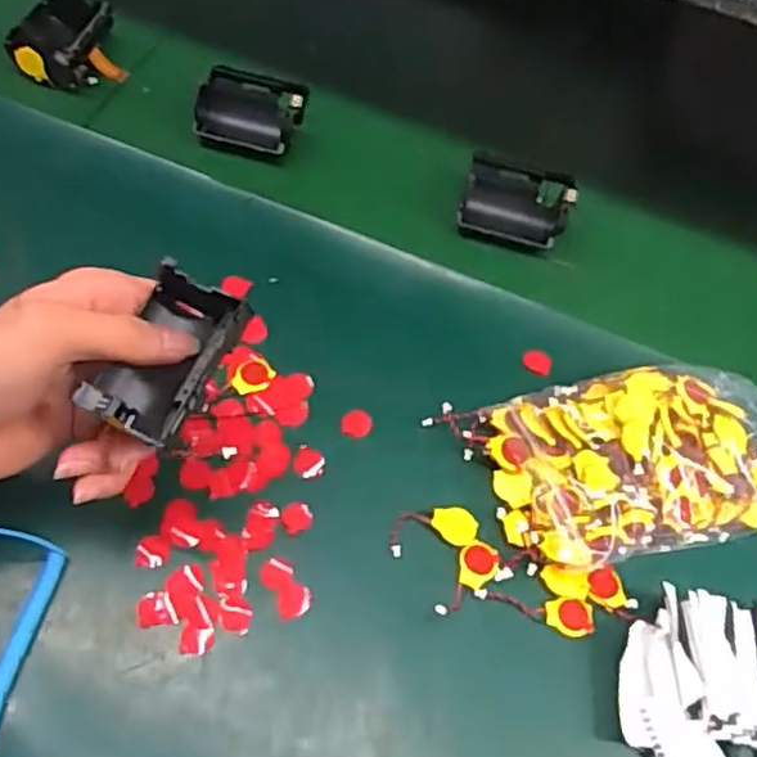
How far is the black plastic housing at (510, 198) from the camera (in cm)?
52.8
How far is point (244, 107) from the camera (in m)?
0.536
